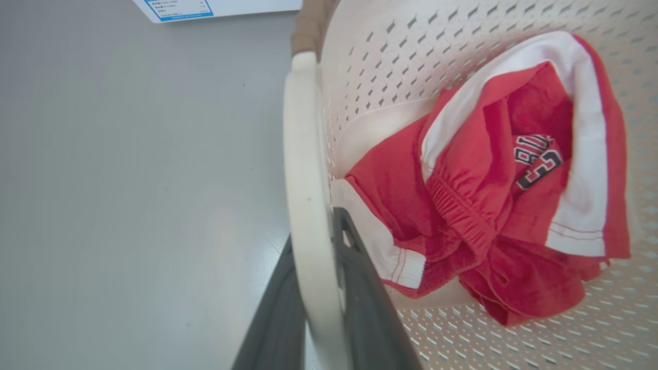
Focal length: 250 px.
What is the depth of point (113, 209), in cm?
22.0
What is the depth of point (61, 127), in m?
0.218
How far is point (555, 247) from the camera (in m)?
0.155
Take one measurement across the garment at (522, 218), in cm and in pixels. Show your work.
Actual size ≈ 17.5 cm
Opposite edges: (441, 93), (577, 302)
Apparent size = √((577 − 441)² + (302 − 93)²) = 249 px
